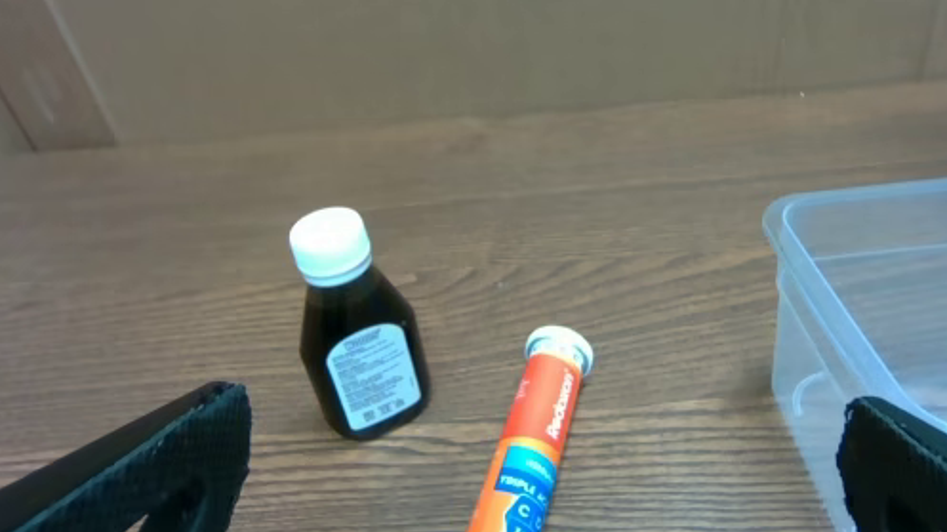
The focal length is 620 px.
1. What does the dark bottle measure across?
4.7 centimetres
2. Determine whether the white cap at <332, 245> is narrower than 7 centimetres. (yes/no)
Yes
